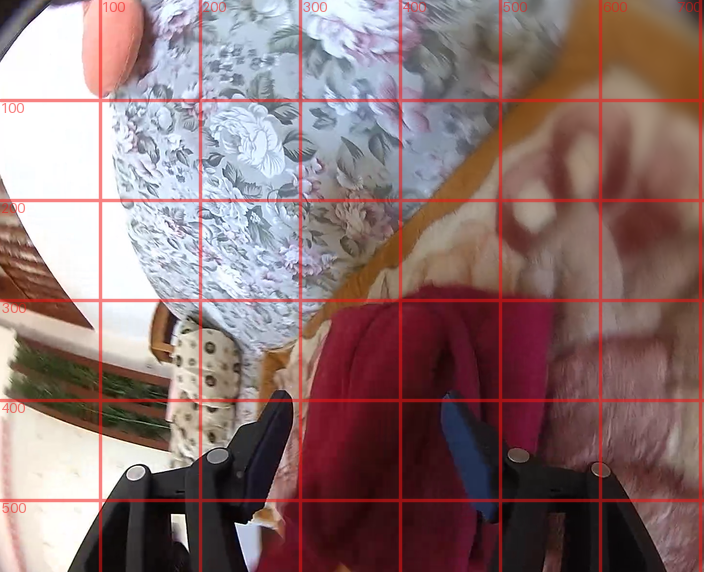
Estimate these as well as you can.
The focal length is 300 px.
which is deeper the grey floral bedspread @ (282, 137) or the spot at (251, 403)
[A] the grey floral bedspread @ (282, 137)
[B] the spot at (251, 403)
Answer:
B
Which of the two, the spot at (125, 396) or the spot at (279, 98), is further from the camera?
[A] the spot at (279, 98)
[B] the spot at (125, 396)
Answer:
B
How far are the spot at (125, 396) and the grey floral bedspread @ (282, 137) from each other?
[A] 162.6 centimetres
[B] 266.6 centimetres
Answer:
B
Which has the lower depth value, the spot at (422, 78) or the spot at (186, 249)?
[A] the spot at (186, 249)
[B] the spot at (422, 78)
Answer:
B
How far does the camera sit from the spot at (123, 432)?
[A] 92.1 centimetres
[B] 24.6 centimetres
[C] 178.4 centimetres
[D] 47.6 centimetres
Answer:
C
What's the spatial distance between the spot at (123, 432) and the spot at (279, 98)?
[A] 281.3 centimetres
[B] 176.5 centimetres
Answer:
A
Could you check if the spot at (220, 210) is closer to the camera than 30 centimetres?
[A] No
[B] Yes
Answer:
A
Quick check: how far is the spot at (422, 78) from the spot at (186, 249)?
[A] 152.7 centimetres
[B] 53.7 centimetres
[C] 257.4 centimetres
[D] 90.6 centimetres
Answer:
B
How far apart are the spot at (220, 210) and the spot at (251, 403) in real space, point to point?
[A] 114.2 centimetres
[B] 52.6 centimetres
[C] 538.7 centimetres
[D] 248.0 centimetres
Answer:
B
